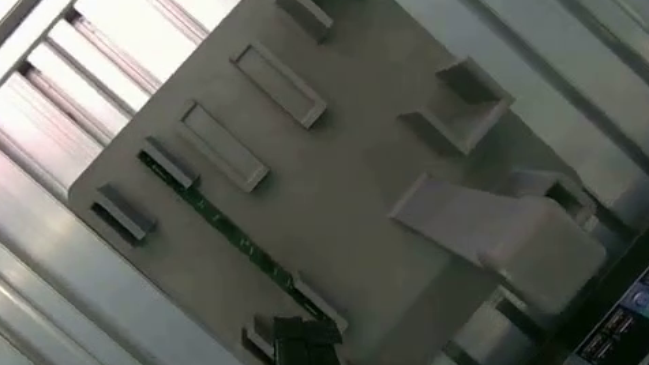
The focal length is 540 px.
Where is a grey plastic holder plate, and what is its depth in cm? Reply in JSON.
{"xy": [321, 180], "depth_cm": 30.1}
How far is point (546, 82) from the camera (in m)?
0.311
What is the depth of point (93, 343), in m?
0.306
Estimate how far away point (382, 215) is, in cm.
30.3
